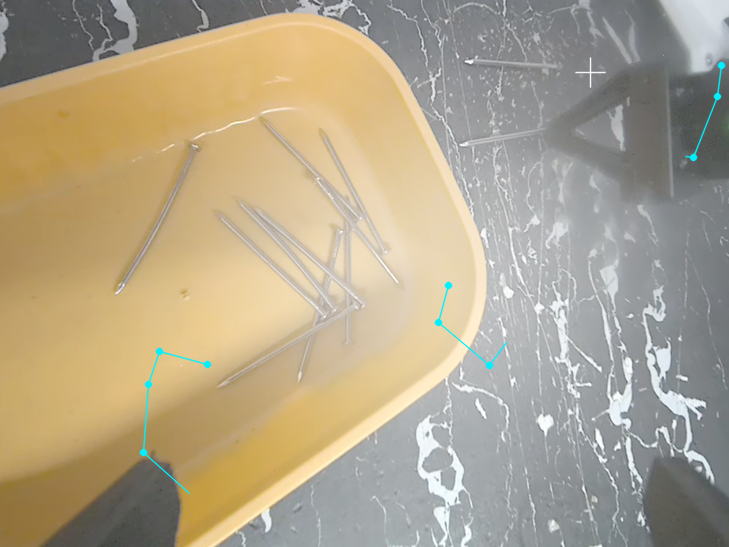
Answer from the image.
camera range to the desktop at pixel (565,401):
29.9 centimetres.
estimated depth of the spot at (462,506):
27.5 centimetres.
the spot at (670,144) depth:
23.0 centimetres.
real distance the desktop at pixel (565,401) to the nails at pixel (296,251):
17.9 centimetres.
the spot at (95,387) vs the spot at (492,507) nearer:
The spot at (95,387).
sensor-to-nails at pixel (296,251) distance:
26.3 centimetres.
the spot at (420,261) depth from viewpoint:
26.6 centimetres.
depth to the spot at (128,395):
23.8 centimetres.
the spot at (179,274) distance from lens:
24.8 centimetres.
